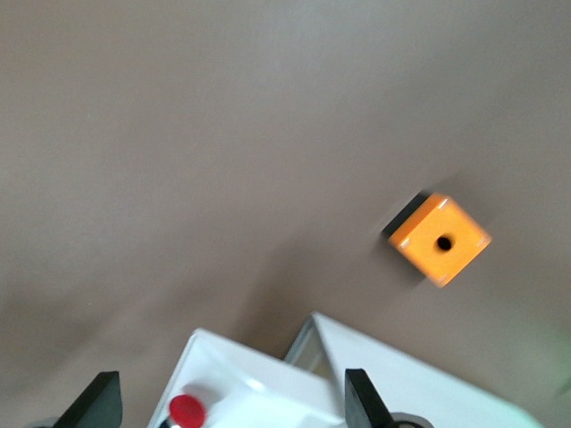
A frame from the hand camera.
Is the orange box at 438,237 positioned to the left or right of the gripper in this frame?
Right.
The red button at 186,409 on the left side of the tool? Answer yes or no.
Yes.
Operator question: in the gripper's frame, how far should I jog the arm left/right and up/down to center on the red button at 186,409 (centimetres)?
5.3 centimetres to the left; 12.0 centimetres down.
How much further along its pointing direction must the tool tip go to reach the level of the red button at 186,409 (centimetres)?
About 17.5 centimetres.
